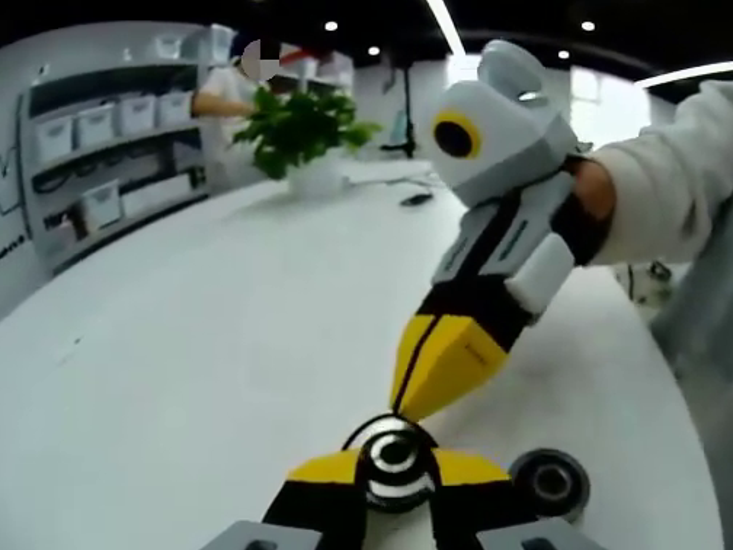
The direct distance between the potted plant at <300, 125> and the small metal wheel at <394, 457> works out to 70.0 centimetres.
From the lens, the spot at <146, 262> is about 46.4 centimetres away.
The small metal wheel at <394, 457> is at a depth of 11.3 centimetres.
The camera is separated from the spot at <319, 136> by 66.6 centimetres.
